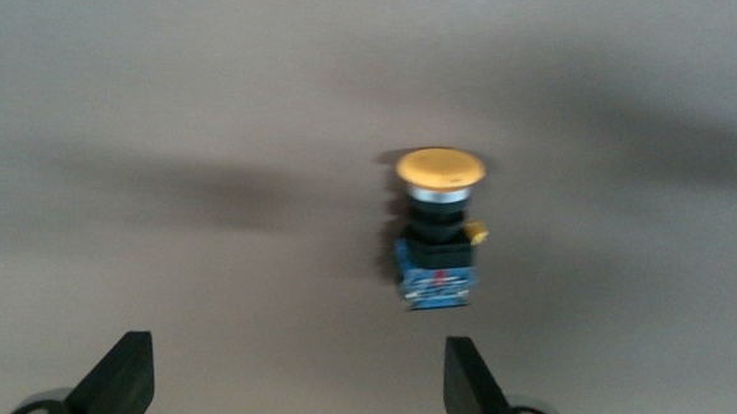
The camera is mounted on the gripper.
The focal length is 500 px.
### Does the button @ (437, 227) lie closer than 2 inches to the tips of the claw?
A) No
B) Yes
A

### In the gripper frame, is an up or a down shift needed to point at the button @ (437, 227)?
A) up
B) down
A

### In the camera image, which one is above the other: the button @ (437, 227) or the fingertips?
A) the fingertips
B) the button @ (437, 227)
B

